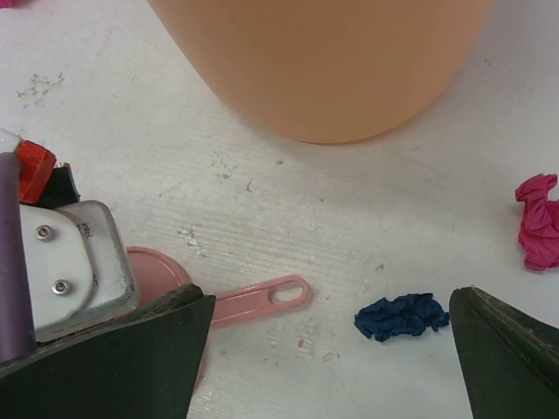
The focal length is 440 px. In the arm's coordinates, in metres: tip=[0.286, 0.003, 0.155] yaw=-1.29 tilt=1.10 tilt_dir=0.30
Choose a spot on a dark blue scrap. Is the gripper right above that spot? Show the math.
Dark blue scrap: pixel (413, 312)
Going straight down, the gripper lands at: (340, 318)
Gap right in the picture ~ 0.048 m
Gap up in the picture ~ 0.003 m
Picture right, in the arm's axes = (cos(yaw), sin(yaw)) = (cos(-1.29), sin(-1.29)) = (0.277, -0.961)
Picture up, in the arm's axes = (-sin(yaw), cos(yaw)) = (0.961, 0.277)
Move = gap right * picture right + gap up * picture up = 0.048 * (0.277, -0.961) + 0.003 * (0.961, 0.277) = (0.016, -0.045) m
New position = tip + move = (0.286, 0.003) + (0.016, -0.045) = (0.302, -0.042) m
Distance to move = sqrt(0.016**2 + (-0.045)**2) = 0.048 m
Lined up (within 0.02 m)? 0.048 >= 0.02, so no
